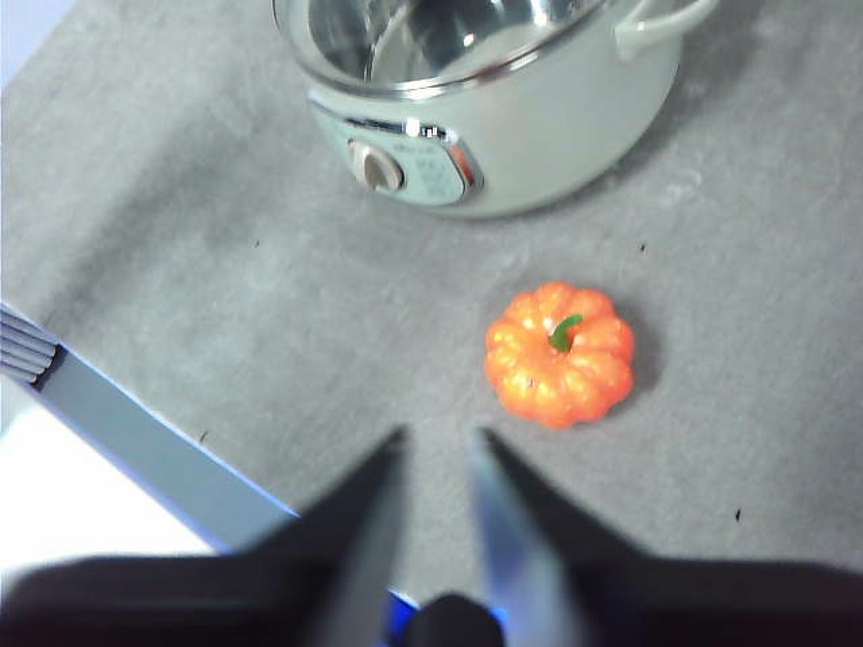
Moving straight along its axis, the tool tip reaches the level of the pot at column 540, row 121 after 234 millimeters.
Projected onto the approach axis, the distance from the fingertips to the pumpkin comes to 184 millimeters.
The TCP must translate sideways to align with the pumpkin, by 64 millimeters to the right.
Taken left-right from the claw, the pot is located 54 millimeters to the right.
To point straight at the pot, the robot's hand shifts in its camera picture up.
